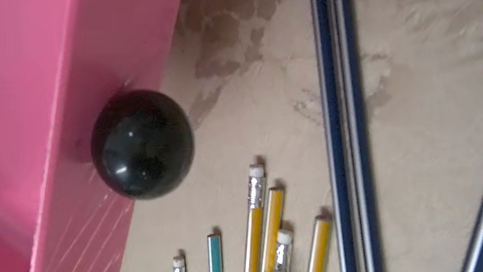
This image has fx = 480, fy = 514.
What distance is the black knob at [144, 135] from the camera at in inches? Number only.
5.3
Width of the black knob at [144, 135] please. [inches] Number only.
1.2
